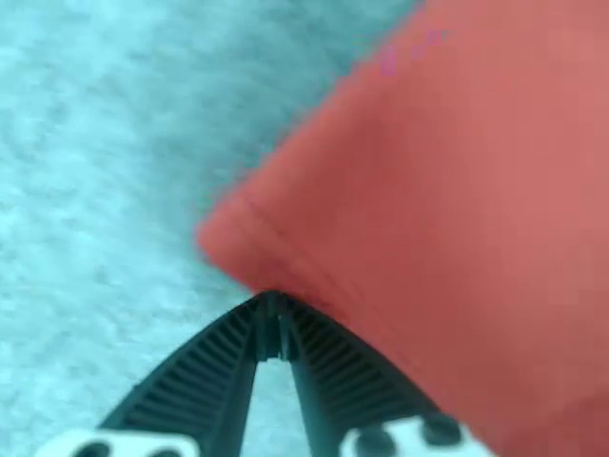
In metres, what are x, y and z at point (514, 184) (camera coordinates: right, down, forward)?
(0.070, -0.012, 0.138)

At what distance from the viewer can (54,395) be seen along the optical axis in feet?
0.461

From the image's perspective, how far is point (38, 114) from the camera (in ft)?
0.377

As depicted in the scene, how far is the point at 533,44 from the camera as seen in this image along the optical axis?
11.7 cm

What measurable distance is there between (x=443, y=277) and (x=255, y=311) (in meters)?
0.065

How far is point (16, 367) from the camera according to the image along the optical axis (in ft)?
0.454

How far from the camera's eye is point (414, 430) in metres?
0.075

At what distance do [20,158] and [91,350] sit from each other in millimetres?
61

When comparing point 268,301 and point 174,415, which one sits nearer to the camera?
point 174,415

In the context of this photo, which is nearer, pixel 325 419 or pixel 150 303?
pixel 325 419

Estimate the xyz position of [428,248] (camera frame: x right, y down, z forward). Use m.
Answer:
(0.043, 0.008, 0.140)

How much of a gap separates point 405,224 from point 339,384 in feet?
0.200

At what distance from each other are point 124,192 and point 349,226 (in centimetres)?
6.7

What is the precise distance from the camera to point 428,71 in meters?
0.119

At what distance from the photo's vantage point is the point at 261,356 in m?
0.118

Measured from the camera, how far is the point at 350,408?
0.085 metres

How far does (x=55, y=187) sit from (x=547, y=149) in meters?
0.145

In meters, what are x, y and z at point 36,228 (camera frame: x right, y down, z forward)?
(-0.074, 0.001, 0.124)

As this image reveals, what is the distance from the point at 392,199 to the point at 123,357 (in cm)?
9.7

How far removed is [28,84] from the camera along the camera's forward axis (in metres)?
0.113

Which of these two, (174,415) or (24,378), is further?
(24,378)
